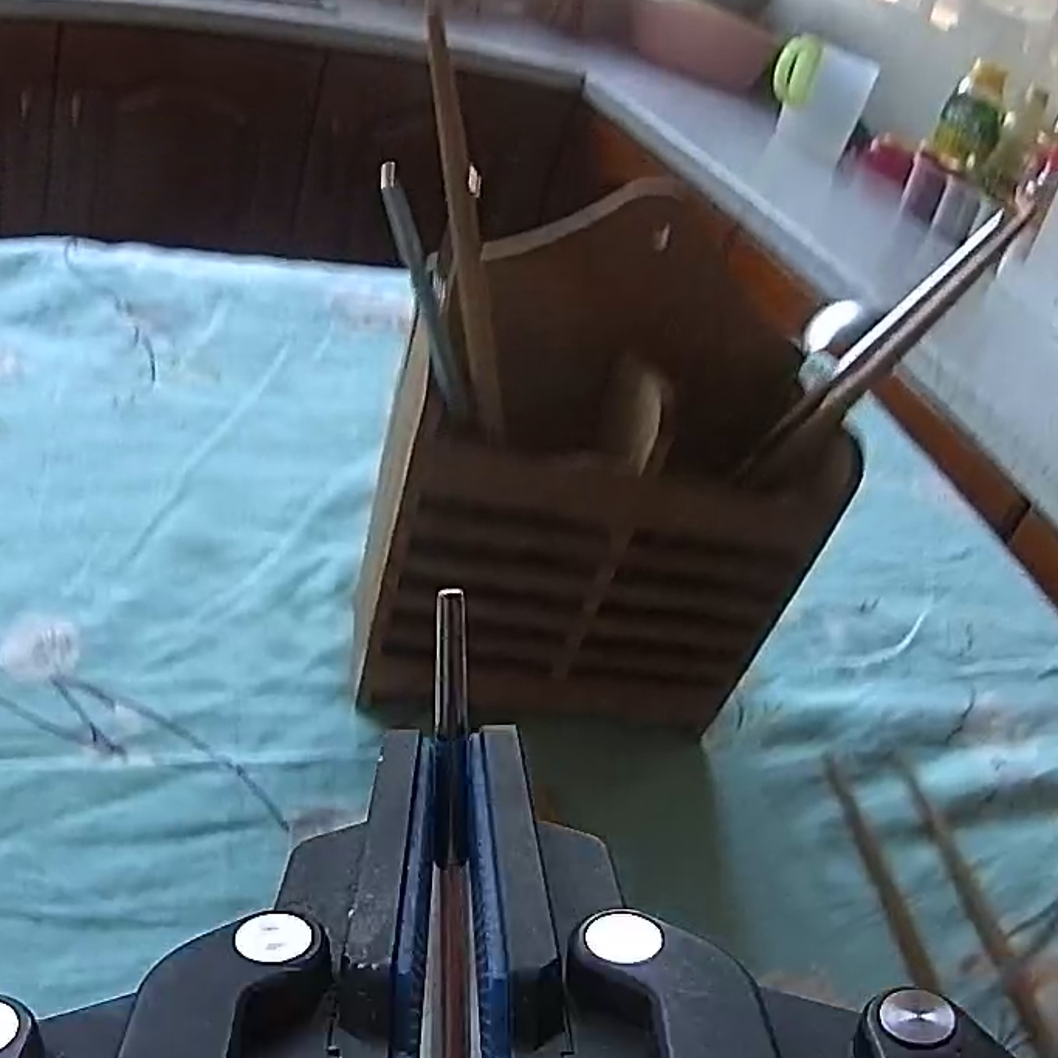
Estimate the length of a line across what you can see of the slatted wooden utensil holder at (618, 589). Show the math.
True span ≈ 18.8 cm
Edges: (596, 716), (631, 187)
Span in pixels = √((631 - 596)² + (716 - 187)²) = 530 px
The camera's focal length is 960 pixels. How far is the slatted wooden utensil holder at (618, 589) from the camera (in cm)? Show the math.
Depth = focal length × true span / span in pixels = 960 × 18.8 / 530 = 34.1 cm
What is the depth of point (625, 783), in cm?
33.6
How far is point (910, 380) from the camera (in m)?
0.69
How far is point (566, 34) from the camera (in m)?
1.51
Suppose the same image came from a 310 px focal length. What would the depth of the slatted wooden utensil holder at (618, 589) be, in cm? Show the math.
Depth = focal length × true span / span in pixels = 310 × 18.8 / 530 = 11.0 cm
